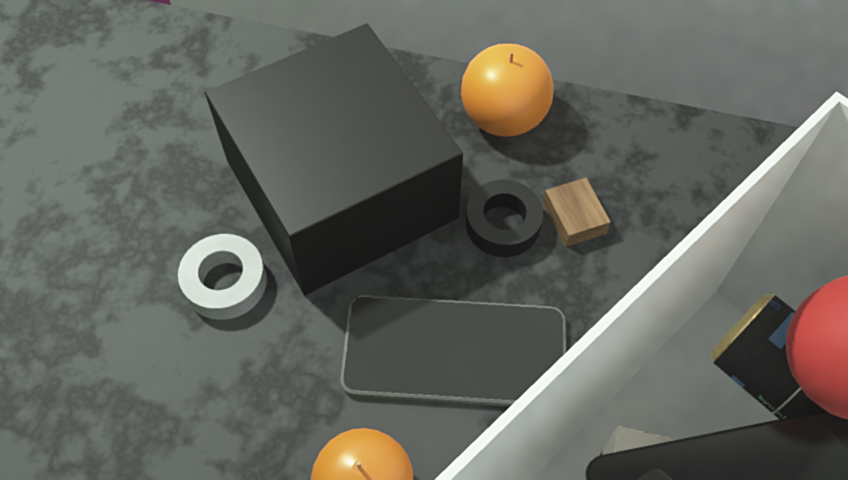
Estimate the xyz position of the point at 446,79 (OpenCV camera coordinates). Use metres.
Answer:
(0.019, -0.134, 0.741)

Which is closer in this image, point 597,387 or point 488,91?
point 597,387

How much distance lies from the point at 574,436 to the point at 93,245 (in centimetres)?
37.5

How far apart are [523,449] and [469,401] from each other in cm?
14.5

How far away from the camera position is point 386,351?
2.005 feet

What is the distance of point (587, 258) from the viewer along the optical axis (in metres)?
0.66

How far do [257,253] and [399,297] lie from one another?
0.350 feet

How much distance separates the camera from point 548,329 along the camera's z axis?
0.62m

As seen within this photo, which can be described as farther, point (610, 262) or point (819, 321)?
point (610, 262)

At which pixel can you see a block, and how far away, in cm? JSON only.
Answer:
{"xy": [576, 212], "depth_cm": 65.6}

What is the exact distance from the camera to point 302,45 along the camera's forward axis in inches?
29.90

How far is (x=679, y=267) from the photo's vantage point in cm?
43.0

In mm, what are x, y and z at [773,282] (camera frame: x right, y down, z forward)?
(230, 28, 585)

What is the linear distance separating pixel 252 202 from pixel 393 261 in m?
0.12

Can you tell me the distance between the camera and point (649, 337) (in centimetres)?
53.0

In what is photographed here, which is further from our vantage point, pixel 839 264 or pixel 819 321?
pixel 839 264

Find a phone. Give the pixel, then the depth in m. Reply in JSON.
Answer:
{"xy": [448, 349], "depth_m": 0.612}

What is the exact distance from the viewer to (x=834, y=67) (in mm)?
1074

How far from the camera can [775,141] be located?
2.331ft
